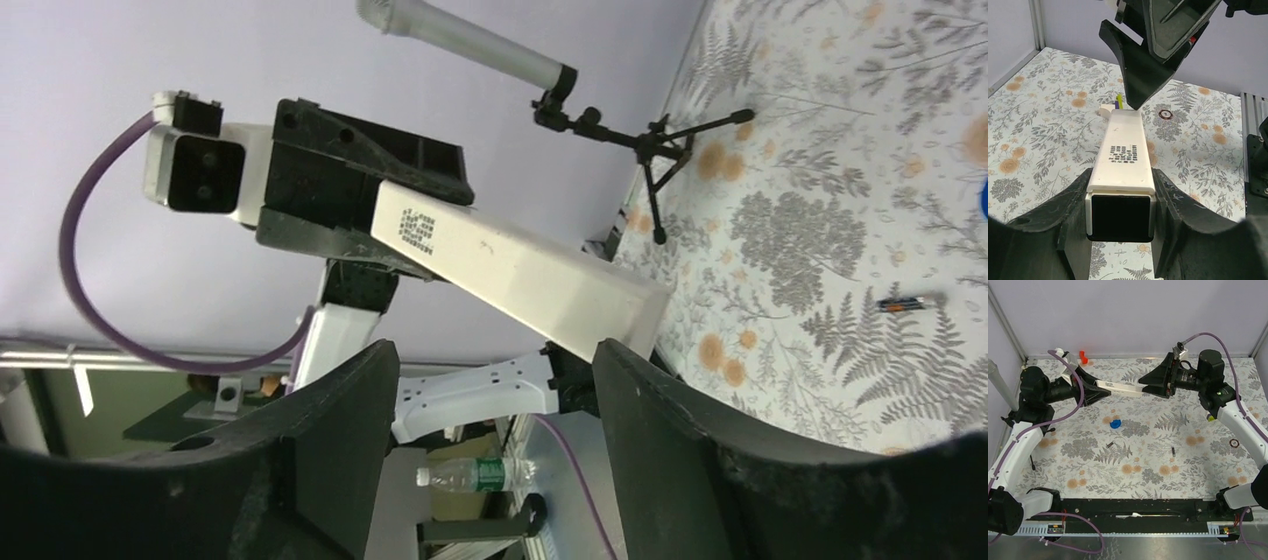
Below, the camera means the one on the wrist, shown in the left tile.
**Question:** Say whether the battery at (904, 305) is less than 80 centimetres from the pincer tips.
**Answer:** yes

